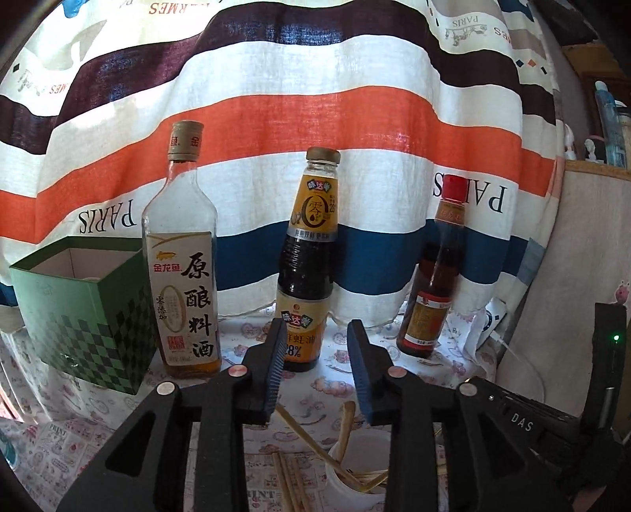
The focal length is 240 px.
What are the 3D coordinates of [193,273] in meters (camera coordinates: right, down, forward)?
(-0.105, 0.008, 0.192)

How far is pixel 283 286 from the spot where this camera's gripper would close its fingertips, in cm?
12.1

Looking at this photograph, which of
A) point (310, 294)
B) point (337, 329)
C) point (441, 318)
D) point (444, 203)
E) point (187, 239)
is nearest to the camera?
point (187, 239)

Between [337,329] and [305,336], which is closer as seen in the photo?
[305,336]

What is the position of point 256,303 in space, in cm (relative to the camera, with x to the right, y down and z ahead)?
(-7.2, 5.0, 29.4)

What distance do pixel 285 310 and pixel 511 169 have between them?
0.326 meters

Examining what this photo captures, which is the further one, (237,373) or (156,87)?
(156,87)

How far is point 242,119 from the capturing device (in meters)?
0.197

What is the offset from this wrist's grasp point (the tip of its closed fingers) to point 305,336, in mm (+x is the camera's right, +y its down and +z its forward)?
(-10, 45, 122)

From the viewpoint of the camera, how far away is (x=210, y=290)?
0.207 meters

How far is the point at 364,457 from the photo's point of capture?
216mm

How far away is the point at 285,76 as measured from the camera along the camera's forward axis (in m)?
0.192

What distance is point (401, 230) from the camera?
0.732 feet

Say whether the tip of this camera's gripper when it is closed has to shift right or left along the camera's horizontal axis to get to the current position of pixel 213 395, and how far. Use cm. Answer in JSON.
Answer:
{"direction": "left", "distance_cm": 3.2}

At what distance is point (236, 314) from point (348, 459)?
229mm

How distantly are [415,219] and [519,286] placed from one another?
234mm

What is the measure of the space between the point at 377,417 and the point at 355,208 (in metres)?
0.190

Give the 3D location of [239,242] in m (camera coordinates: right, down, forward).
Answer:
(-0.079, -0.022, 0.249)

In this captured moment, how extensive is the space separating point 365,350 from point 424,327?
247mm

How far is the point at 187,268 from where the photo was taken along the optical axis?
188mm

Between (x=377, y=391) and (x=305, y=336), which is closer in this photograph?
(x=377, y=391)

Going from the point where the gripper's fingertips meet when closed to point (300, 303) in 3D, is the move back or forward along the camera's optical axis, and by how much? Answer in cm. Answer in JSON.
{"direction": "forward", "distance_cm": 11.1}

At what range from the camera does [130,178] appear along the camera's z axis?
22.0cm

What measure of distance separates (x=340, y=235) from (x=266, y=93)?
0.546 feet

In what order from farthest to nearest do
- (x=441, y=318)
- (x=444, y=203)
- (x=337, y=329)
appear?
(x=337, y=329) → (x=441, y=318) → (x=444, y=203)

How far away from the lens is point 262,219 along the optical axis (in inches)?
9.91

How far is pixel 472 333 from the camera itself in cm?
32.2
